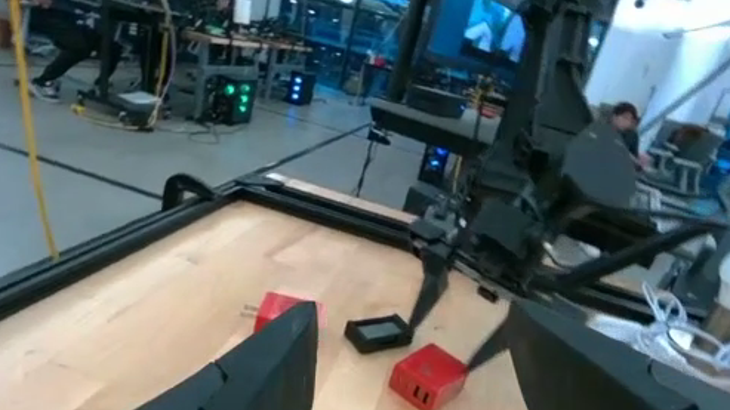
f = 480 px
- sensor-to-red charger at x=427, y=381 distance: 15 inches
